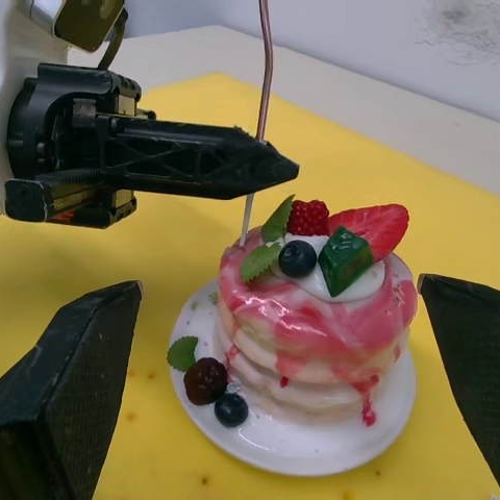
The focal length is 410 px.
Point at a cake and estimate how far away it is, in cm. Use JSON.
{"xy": [318, 294], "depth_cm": 15.2}
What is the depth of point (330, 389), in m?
0.163
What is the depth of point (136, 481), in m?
0.165
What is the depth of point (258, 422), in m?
0.172
